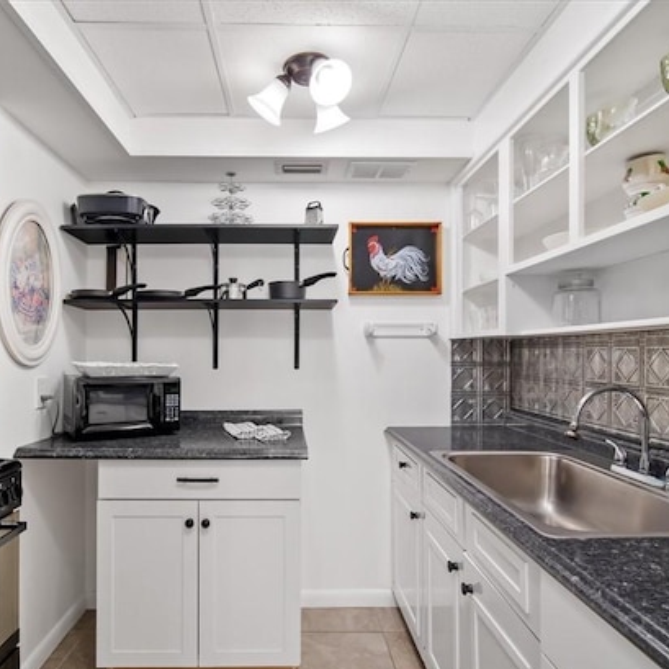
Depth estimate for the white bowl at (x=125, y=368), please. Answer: 251.3 centimetres.
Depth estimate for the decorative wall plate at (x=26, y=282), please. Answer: 228.5 centimetres.
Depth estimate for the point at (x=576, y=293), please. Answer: 215.8 centimetres.
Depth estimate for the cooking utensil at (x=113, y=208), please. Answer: 253.2 centimetres.
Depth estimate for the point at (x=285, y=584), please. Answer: 223.7 centimetres.
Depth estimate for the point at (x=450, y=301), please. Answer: 291.6 centimetres.
